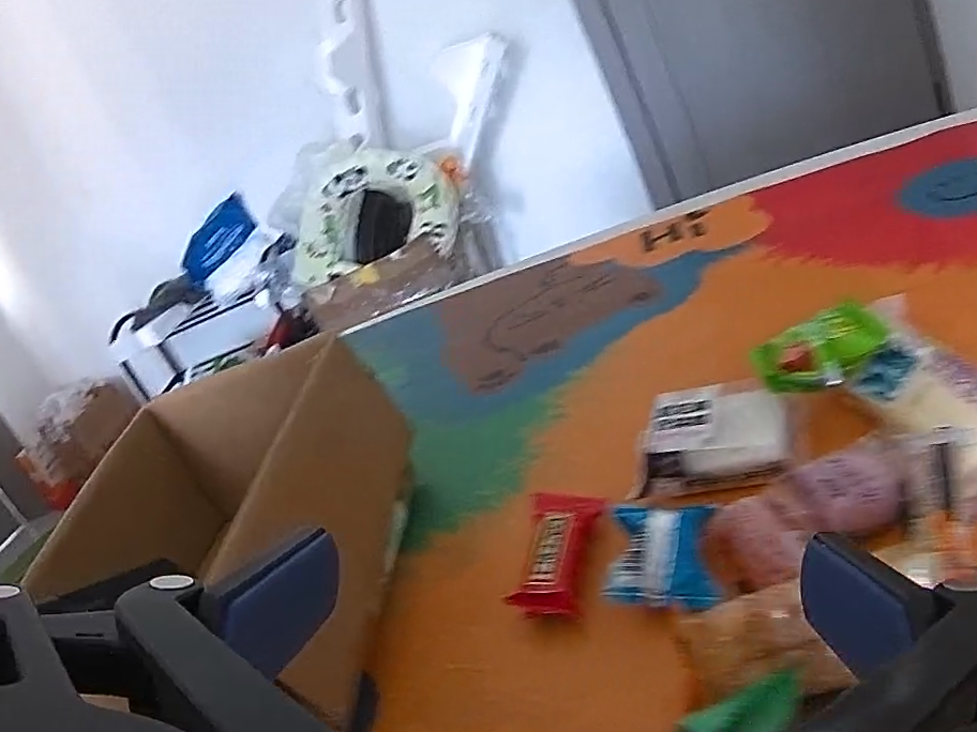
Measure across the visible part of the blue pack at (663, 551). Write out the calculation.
Physical size ≈ 3.8 cm
Opposite edges: (663, 605), (664, 508)
Size in the image = √((664 - 663)² + (605 - 508)²) = 97 px
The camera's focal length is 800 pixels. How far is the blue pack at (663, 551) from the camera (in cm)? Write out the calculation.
Depth = focal length · physical size / size in the image = 800 · 3.8 / 97 = 31.3 cm
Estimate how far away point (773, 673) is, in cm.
21.4
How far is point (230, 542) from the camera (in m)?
0.271
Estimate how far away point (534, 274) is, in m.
0.642
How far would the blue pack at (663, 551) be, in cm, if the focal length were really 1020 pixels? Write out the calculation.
Depth = focal length · physical size / size in the image = 1020 · 3.8 / 97 = 40.0 cm
